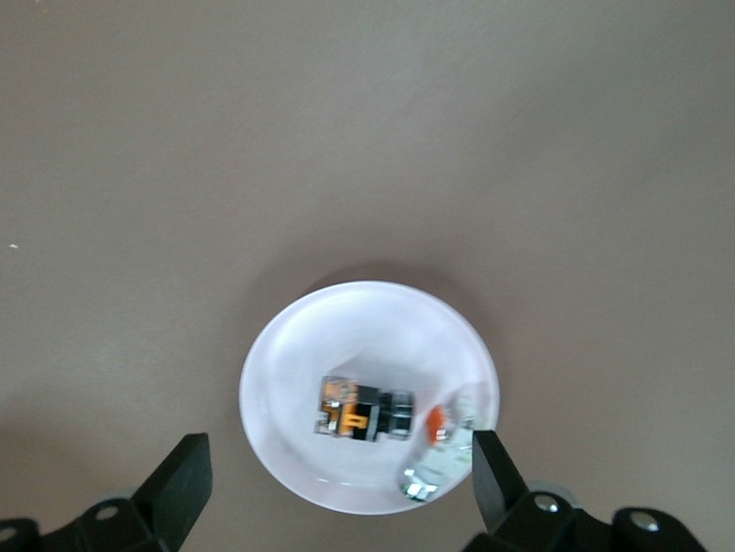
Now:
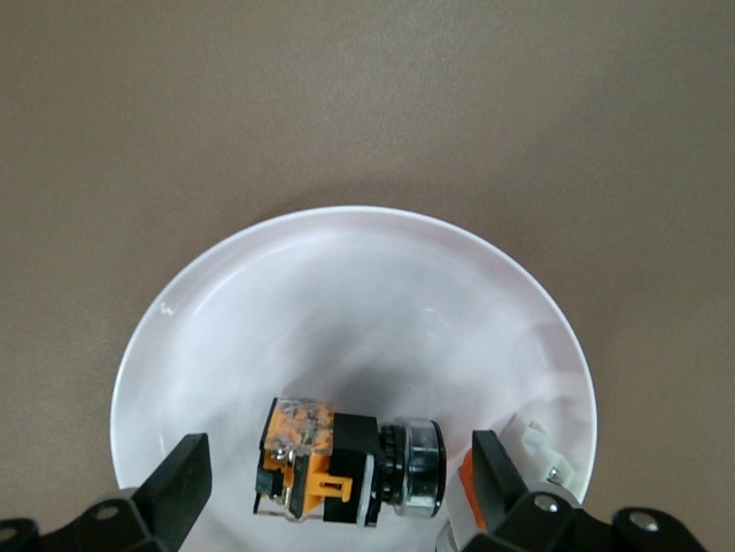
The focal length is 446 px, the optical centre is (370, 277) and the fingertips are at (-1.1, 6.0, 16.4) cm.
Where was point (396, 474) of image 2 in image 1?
[388, 417]
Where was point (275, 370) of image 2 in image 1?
[325, 361]
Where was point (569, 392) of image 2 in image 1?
[484, 380]
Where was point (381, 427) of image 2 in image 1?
[381, 393]
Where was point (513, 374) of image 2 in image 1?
[455, 369]
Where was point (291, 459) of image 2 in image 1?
[336, 406]
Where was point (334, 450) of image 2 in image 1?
[358, 403]
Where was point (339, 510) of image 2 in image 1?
[357, 433]
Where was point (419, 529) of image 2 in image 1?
[399, 446]
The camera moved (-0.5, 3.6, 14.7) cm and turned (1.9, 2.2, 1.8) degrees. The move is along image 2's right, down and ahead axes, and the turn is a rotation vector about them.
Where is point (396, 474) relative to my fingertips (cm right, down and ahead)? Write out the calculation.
Match in image 1: (388, 417)
Lens distortion: small
Corrected for the turn = (388, 417) rotated by (-1.9, -2.2, -1.8) degrees = (376, 433)
Disparity in y = 433 − 474 = -41 px
Pixels from centre = 433 − 277 = 156 px
Depth = (focal length × move down − pixels from centre × move ahead) / disparity = (446 × 3.6 − 156 × 14.7) / (-41) = (1605.6 − 2293.2) / (-41) = -687.6 / (-41) = 16.8 cm
Right of the camera = (x − centre x) × depth / focal length = (396 − 370) × 16.8 / 446 = 1.0 cm
Down from the camera = (y − centre y) × depth / focal length = (474 − 277) × 16.8 / 446 = 7.4 cm
Offset = (right, down, depth) − fingertips = (1.0, 7.4, 16.8) − (-1.1, 6.0, 16.4) = (2.1, 1.4, 0.4) cm
Between the fingers? maybe
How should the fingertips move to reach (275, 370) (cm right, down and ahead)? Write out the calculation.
Match in image 1: (325, 361)
Lens distortion: small
Corrected for the turn = (325, 361) rotated by (-1.9, -2.2, -1.8) degrees = (310, 378)
Disparity in x = 310 − 275 = 35 px
Pixels from centre = 310 − 370 = -60 px
Depth = (focal length × move right − pixels from centre × move ahead) / disparity = (446 × (-0.5) − (-60) × 14.7) / 35 = (-223 − (-882)) / 35 = 659 / 35 = 18.8 cm
Right of the camera = (x − centre x) × depth / focal length = (275 − 370) × 18.8 / 446 = -4.0 cm
Down from the camera = (y − centre y) × depth / focal length = (370 − 277) × 18.8 / 446 = 3.9 cm
Offset = (right, down, depth) − fingertips = (-4.0, 3.9, 18.8) − (-1.1, 6.0, 16.4) = (-2.9, -2.1, 2.4) cm
Between the fingers? no
